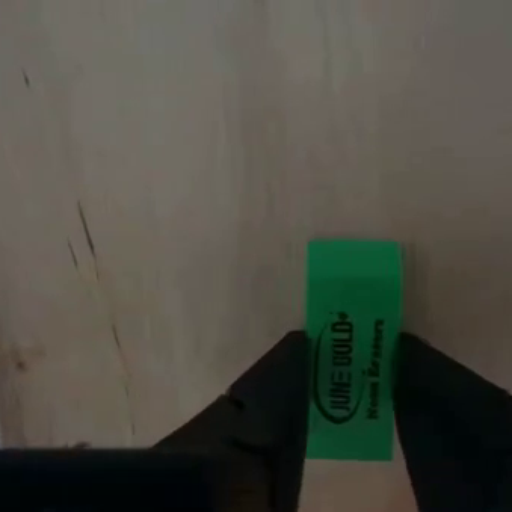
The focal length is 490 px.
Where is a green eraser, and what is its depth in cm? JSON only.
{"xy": [354, 348], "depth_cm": 9.4}
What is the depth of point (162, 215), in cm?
10.2
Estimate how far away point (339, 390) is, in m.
0.10
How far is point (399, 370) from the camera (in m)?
0.10
